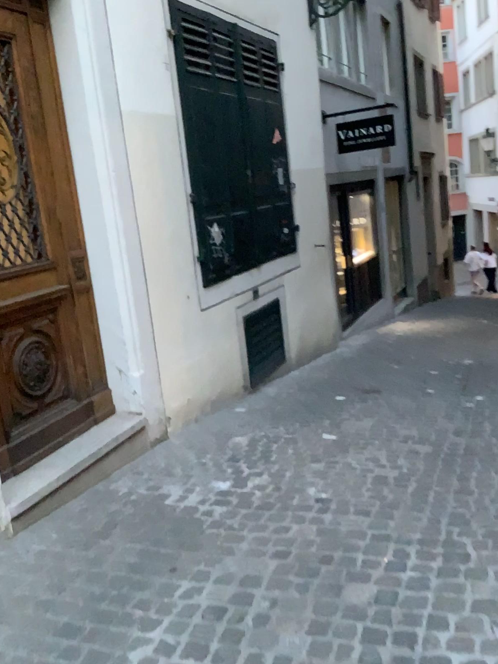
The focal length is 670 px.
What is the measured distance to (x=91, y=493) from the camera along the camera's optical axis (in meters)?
3.55

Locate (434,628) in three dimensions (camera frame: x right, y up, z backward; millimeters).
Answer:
(597, -950, -2168)

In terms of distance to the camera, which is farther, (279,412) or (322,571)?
(279,412)

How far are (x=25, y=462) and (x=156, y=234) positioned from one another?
170 cm

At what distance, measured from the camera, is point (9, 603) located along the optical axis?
2.53 meters

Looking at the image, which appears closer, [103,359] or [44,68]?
[44,68]

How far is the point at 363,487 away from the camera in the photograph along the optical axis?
3406 mm

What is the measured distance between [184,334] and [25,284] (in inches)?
53.2

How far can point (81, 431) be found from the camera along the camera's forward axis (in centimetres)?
395

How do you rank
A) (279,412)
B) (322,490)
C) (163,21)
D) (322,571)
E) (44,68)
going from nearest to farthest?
1. (322,571)
2. (322,490)
3. (44,68)
4. (163,21)
5. (279,412)

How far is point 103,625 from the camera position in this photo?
2.36 metres

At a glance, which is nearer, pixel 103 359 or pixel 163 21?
pixel 103 359

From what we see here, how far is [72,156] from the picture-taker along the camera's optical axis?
392 centimetres

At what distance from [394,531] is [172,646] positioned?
3.64 ft

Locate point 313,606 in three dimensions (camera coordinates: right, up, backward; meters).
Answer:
(0.22, -0.96, -2.36)

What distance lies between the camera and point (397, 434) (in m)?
4.26

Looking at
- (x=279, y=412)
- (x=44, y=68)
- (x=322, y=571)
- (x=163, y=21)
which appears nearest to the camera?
(x=322, y=571)

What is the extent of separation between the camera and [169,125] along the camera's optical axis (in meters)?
4.56

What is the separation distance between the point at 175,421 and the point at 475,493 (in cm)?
209

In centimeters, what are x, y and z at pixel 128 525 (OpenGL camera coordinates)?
(-56, -90, -315)

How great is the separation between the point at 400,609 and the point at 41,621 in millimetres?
1259

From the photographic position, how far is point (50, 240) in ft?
12.4

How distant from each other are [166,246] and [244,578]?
2.49 metres
